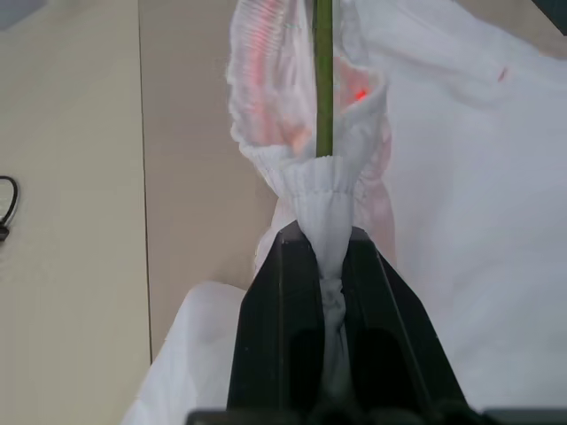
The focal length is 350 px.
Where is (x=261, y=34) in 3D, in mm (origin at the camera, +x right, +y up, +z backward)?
(-8, 68, -130)

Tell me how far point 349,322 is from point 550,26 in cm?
33.2

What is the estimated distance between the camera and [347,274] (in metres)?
0.068

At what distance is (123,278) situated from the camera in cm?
31.3

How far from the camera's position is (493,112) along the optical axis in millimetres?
252

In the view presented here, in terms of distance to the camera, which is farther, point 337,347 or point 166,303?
point 166,303

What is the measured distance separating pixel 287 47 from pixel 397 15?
0.239m

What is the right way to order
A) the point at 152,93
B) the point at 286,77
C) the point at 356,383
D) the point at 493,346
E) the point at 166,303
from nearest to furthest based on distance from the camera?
the point at 356,383
the point at 286,77
the point at 493,346
the point at 166,303
the point at 152,93

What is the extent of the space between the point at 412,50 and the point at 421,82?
1.35 inches

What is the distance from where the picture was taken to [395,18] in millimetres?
311

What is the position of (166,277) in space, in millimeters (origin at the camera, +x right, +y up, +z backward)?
(-99, -54, -293)

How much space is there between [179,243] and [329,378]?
0.848 feet

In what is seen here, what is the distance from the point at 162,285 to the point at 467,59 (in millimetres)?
306

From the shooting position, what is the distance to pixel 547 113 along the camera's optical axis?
23.6 cm

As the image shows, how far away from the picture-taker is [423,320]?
63mm

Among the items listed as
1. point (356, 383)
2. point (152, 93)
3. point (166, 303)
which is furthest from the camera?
point (152, 93)

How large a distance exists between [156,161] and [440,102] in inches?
10.71

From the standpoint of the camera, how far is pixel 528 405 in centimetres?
18.6

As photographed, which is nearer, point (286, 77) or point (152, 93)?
point (286, 77)

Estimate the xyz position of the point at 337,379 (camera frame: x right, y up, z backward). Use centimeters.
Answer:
(1.0, -3.1, -6.5)

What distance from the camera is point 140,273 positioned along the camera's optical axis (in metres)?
0.310

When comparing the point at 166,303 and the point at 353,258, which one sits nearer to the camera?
the point at 353,258

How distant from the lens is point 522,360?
194 millimetres
